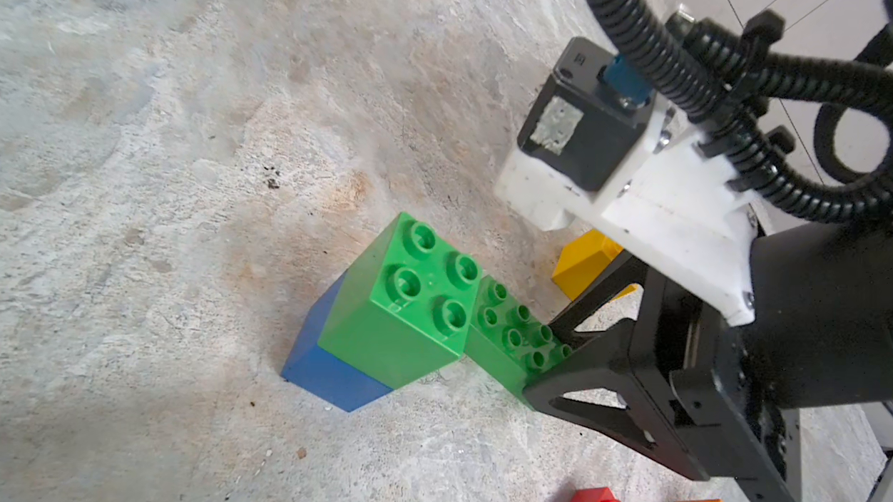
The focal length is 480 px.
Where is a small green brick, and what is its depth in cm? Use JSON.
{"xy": [396, 325], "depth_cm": 12.7}
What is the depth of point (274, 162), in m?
0.21
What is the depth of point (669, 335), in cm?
17.1
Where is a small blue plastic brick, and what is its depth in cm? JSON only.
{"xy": [315, 370], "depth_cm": 16.3}
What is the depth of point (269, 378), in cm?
17.4
